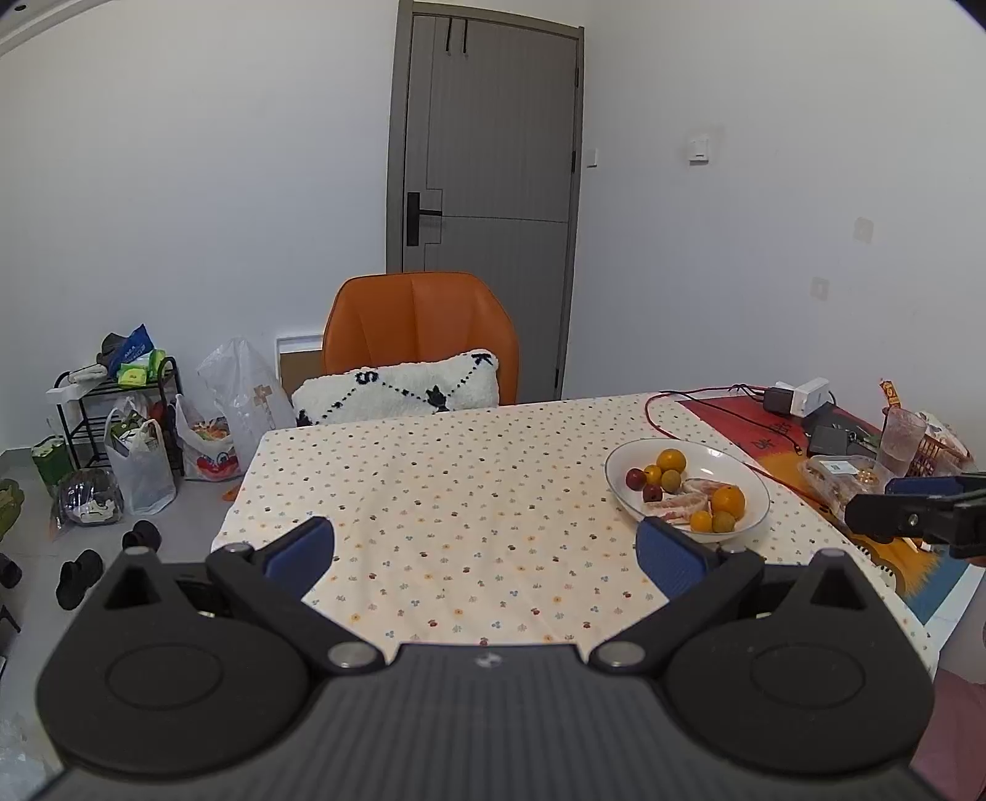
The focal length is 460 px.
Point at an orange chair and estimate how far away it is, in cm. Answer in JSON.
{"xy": [419, 333], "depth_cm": 112.4}
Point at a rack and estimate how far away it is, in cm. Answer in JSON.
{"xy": [93, 389], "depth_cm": 145.5}
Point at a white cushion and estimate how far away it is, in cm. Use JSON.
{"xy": [394, 394], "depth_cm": 96.8}
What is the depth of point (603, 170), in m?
1.757
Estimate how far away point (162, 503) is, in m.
1.503
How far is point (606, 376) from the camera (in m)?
1.962
